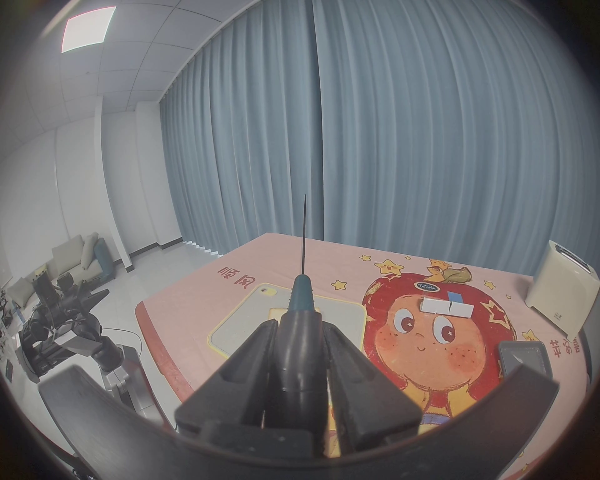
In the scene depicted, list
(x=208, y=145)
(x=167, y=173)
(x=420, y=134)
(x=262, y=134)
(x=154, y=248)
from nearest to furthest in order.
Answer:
(x=420, y=134) → (x=262, y=134) → (x=208, y=145) → (x=167, y=173) → (x=154, y=248)

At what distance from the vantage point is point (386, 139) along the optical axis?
76.4 centimetres

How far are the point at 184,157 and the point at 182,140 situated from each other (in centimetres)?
24.0

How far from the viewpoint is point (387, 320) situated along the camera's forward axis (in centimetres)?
26.2

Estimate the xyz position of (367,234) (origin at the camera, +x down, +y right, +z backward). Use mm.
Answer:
(-33, 450, -1026)

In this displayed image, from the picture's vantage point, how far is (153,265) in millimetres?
2055

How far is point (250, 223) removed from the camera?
154.1cm

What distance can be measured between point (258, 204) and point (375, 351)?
1.371 metres

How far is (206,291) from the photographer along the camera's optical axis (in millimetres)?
376

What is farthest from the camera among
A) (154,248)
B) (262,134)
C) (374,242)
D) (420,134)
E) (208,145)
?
(154,248)

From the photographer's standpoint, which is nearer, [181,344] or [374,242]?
[181,344]

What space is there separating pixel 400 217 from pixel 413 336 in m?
0.810

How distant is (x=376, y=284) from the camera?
0.362 meters

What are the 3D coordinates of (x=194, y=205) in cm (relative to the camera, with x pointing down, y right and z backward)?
(-48.9, -148.6, -203.3)

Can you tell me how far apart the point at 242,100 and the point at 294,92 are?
530 millimetres

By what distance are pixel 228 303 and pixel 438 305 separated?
44.5 cm

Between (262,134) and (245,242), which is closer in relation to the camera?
(262,134)

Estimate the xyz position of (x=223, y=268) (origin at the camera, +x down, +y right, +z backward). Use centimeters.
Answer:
(9.2, -23.8, -47.7)

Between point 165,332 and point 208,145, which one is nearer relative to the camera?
point 165,332

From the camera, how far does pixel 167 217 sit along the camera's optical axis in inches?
101.04

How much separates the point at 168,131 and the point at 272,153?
2295mm

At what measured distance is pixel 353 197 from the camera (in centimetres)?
95.7

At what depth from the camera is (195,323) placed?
27.8cm
